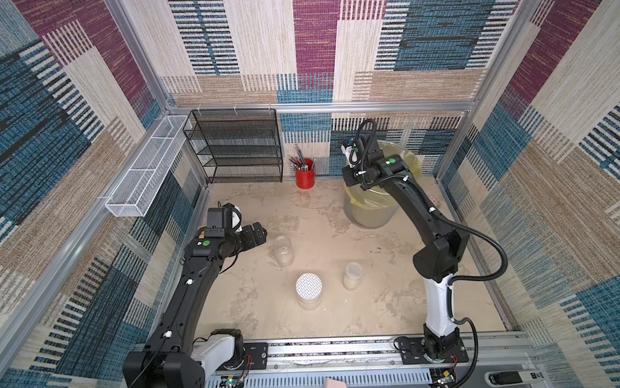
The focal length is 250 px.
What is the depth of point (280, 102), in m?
0.960
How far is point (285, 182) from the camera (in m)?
1.216
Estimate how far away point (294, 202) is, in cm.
114.0
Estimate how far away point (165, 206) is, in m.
0.946
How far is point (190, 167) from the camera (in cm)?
114.8
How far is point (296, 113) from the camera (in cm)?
100.3
